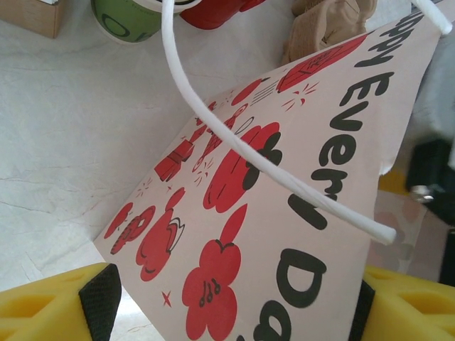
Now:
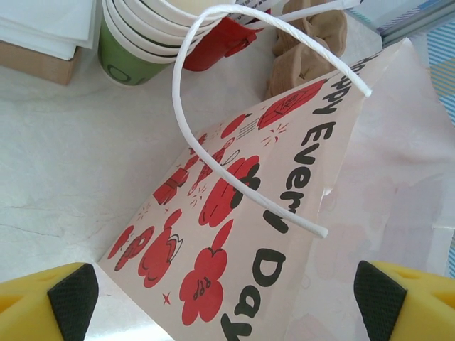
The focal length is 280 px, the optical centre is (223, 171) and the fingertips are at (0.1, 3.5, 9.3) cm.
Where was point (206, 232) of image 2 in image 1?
[213, 219]
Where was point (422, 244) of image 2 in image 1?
out of view
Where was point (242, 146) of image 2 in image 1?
[257, 113]
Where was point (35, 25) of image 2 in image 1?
out of view
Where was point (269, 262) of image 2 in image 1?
[301, 271]
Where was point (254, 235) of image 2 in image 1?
[277, 229]
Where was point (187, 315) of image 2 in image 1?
[192, 325]
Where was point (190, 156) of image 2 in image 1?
[197, 127]
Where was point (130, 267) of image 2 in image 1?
[127, 252]
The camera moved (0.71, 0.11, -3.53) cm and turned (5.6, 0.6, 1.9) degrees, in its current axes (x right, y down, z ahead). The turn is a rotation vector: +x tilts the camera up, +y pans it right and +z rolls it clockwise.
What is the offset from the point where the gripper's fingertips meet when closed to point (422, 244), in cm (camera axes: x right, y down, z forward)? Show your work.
Match in image 1: out of view, so can't triangulate
Depth by eye: about 19.8 cm
Right of the camera: about 14.3 cm
Down from the camera: about 5.2 cm
Offset = (right, down, depth) - fingertips = (14.3, 5.2, 19.8) - (0.1, 3.5, 9.3) = (14.2, 1.7, 10.5) cm
Would closing now pinch that exact spot? no
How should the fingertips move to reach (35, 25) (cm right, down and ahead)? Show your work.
Match in image 1: out of view, so can't triangulate
Depth by eye: about 23.7 cm
Right of the camera: about -16.1 cm
Down from the camera: about -12.5 cm
Offset = (right, down, depth) - fingertips = (-16.1, -12.5, 23.7) - (0.1, 3.5, 9.3) = (-16.2, -16.0, 14.4) cm
Would closing now pinch that exact spot? no
